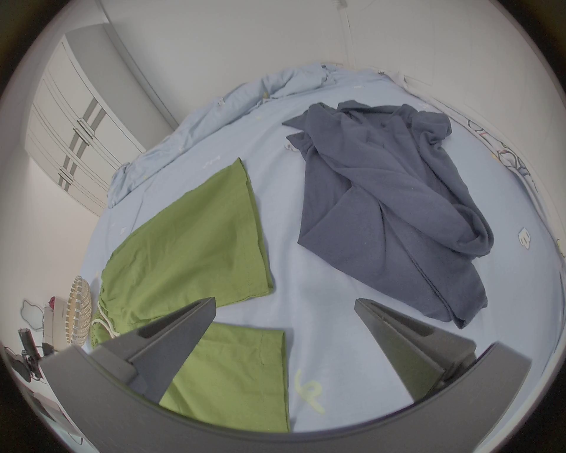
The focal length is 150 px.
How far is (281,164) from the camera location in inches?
10.05

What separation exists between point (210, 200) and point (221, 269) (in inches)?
5.54

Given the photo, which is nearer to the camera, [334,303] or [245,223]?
[334,303]

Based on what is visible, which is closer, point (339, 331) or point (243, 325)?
point (339, 331)

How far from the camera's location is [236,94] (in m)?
0.470

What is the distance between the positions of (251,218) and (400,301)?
0.194 m

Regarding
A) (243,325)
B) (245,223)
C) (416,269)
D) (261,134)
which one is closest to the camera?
(416,269)

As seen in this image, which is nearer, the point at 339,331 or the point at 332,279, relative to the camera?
the point at 339,331

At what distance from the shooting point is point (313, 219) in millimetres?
180

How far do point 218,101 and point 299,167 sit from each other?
569 millimetres

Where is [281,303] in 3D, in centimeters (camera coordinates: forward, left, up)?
(14.5, 0.1, -7.8)

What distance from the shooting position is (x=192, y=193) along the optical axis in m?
0.280

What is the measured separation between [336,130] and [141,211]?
558 millimetres

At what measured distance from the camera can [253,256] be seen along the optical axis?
0.567 ft

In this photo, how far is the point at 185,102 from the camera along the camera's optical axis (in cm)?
101.0

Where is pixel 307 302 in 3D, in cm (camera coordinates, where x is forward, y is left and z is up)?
(13.9, -2.4, -7.3)

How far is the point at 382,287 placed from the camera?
0.119 metres

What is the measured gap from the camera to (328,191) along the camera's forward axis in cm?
19.1

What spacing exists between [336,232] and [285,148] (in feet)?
0.668

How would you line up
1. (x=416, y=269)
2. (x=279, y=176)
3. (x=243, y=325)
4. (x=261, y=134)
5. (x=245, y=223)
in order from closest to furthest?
1. (x=416, y=269)
2. (x=243, y=325)
3. (x=245, y=223)
4. (x=279, y=176)
5. (x=261, y=134)

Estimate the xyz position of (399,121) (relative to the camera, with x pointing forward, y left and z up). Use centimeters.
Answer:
(19.6, -20.7, 18.4)

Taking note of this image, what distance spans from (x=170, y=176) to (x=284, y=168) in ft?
1.332

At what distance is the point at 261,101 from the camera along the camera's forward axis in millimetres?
483
